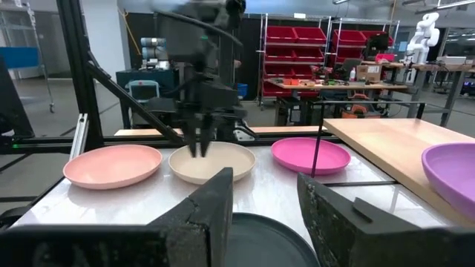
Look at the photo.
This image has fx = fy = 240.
L/R of the purple plate at <447, 158> w.r.t. gripper ... right
forward TCP travel left to the purple plate at <447, 158> ... 134 millimeters
